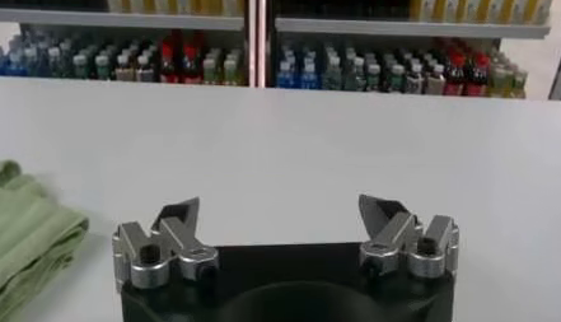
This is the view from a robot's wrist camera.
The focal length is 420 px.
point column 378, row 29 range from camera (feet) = 4.1
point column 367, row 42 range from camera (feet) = 5.0
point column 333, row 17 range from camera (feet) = 4.2
